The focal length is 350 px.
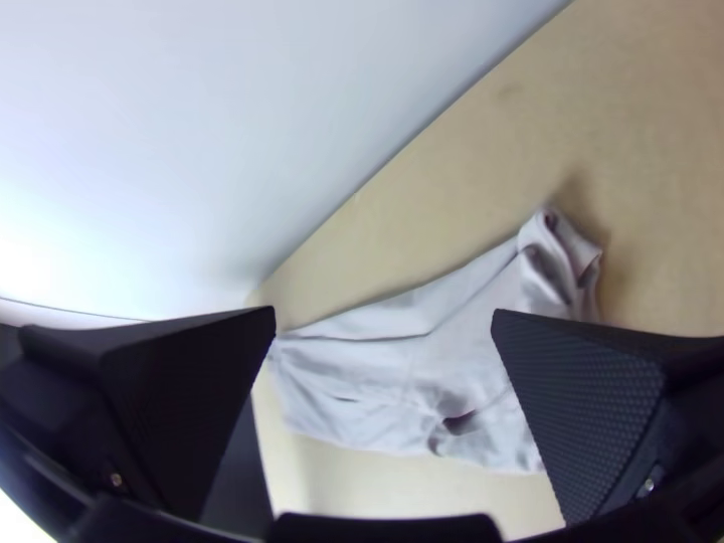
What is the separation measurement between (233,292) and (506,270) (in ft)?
2.565

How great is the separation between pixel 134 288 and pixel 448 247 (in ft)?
2.722

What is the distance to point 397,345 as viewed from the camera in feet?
1.372

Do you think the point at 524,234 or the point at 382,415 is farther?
the point at 382,415

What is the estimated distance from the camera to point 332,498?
0.532m

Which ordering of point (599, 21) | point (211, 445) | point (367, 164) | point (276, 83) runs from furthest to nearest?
point (367, 164) > point (276, 83) > point (599, 21) > point (211, 445)

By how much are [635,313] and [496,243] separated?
14.9cm

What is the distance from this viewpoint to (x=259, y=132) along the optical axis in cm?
39.8

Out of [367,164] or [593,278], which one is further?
[367,164]

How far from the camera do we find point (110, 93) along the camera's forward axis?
27.3cm

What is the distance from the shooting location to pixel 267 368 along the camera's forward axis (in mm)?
799

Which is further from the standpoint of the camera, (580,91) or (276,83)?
(276,83)

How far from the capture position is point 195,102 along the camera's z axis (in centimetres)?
32.7

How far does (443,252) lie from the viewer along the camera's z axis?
36.6 cm

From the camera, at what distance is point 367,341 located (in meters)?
0.471

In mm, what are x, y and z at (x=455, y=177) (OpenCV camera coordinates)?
(101, -101, 356)

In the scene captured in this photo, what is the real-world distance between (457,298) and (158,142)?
16.08 inches

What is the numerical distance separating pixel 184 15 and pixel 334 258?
0.417m

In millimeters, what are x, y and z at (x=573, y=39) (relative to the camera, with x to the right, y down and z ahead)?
(197, -211, 222)

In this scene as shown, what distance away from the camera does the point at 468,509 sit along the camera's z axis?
303 millimetres

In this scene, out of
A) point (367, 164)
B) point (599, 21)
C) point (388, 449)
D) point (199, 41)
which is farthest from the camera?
point (367, 164)

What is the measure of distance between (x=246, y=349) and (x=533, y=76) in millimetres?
336

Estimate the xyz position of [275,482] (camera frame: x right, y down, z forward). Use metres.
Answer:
(-0.235, 0.564, 0.773)
